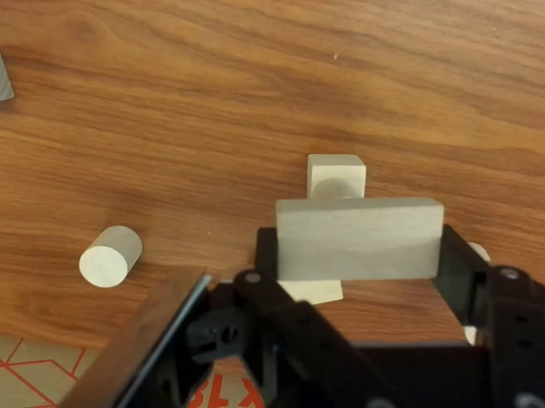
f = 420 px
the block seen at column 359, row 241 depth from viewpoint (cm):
15.1
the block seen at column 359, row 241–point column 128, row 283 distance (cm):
20.7
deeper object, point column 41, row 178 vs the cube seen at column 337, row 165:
point column 41, row 178
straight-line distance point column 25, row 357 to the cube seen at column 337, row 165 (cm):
28.0
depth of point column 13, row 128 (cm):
26.4
